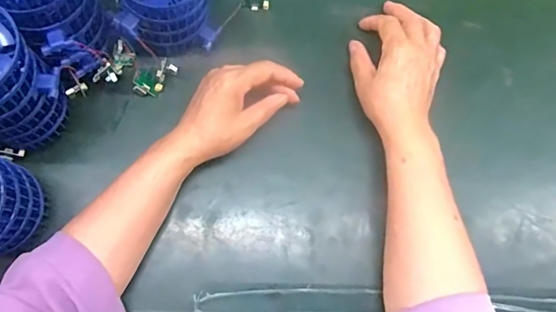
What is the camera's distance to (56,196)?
47.2 centimetres

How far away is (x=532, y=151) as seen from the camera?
0.531 m

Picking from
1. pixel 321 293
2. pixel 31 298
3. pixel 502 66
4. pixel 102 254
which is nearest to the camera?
pixel 31 298

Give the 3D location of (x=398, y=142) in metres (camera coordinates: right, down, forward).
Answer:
(0.110, -0.012, 0.466)

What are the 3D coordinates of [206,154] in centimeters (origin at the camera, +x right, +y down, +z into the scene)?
(-6.9, -0.1, 44.5)

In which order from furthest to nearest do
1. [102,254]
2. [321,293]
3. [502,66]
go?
[502,66] > [321,293] > [102,254]

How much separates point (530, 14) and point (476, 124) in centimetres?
13.9

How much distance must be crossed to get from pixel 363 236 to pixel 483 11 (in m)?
0.287

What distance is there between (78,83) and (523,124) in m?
0.460

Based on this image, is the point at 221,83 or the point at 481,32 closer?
the point at 221,83

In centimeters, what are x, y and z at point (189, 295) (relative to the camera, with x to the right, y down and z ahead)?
(-8.7, 13.5, 45.2)

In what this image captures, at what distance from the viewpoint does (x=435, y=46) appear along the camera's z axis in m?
0.502

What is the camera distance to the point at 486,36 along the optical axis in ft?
1.812

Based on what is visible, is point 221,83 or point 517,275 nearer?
point 221,83

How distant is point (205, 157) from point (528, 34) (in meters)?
0.377

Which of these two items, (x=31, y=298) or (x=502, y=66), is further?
(x=502, y=66)

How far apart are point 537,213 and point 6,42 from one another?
523 millimetres

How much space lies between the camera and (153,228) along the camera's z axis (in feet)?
1.444

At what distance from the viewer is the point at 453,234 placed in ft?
1.439

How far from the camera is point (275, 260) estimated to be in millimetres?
471

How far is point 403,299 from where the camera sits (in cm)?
43.5

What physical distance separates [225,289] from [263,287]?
37 millimetres

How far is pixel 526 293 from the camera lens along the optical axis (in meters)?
0.484
